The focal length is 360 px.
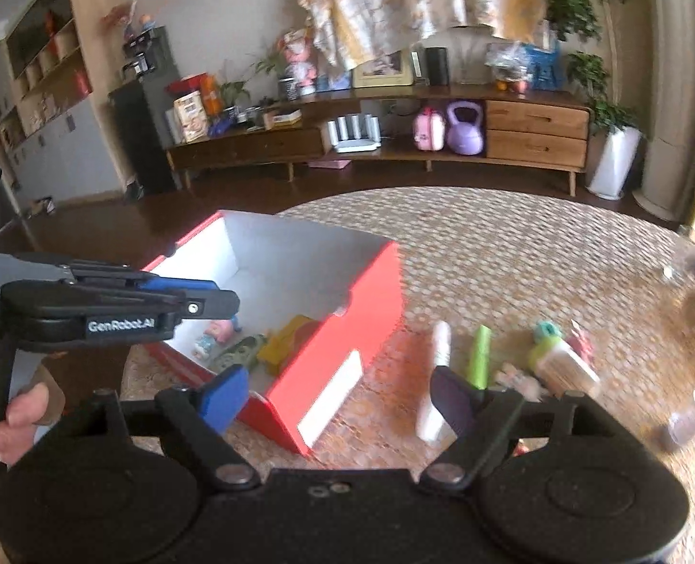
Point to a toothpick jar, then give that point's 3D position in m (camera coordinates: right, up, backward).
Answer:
(565, 363), at (0.203, -0.075, -0.282)

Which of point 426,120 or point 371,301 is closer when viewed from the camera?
point 371,301

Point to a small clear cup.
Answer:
[694,418]

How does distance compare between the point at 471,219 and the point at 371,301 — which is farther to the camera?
the point at 471,219

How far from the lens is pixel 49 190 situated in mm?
2910

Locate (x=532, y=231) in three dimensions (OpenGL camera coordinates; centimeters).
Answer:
(30.1, 8.3, -52.4)

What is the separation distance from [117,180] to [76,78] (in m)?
1.035

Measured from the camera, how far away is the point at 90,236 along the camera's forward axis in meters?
2.121

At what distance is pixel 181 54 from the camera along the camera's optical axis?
6.427ft

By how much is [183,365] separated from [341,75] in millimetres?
1889

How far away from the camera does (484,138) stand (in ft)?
5.067

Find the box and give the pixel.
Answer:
(349, 305)

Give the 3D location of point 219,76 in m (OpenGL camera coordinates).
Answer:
(-0.855, 1.391, -2.023)

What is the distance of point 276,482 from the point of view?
0.054 meters

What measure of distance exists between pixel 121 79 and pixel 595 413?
316.4 centimetres

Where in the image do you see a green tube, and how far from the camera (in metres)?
(481,356), 0.343 metres

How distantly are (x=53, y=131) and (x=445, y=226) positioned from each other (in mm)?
3703

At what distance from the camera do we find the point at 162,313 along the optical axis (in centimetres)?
15.4

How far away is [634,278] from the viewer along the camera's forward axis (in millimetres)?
401

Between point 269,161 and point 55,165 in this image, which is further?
point 55,165

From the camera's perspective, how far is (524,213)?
0.565 meters

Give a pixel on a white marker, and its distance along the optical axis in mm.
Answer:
[440,347], 361 mm
